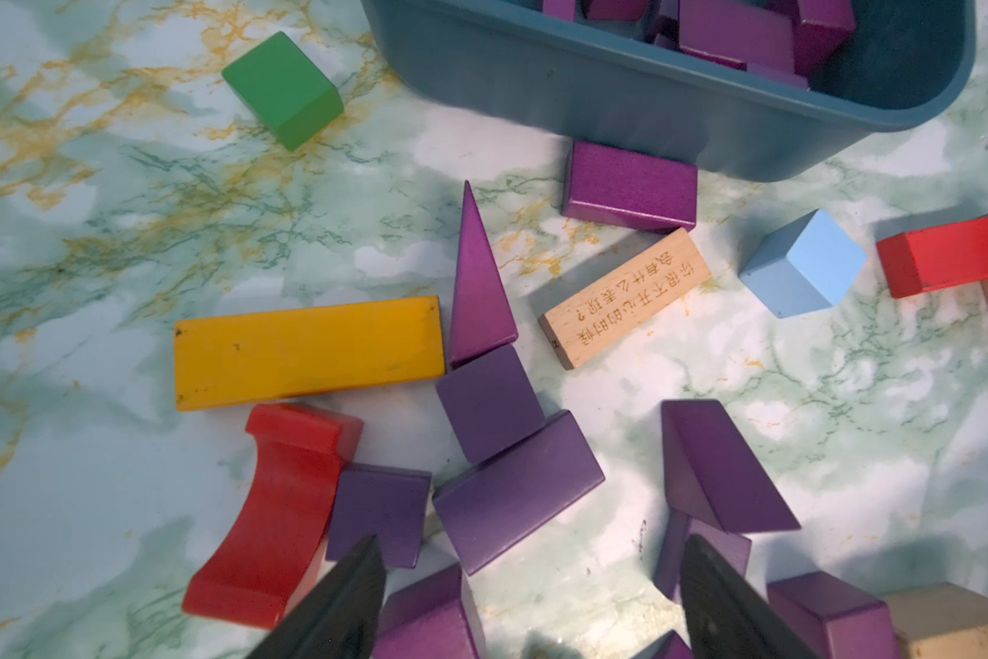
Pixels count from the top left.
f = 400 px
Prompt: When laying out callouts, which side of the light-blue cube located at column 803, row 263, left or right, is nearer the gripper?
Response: Left.

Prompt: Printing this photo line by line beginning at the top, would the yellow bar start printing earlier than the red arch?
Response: Yes.

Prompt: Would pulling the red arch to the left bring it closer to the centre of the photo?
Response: No.

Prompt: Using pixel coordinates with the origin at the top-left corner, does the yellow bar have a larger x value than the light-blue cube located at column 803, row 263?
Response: No.

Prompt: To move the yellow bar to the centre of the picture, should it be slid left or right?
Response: Right.

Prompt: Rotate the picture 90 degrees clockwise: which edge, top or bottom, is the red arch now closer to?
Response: Top.

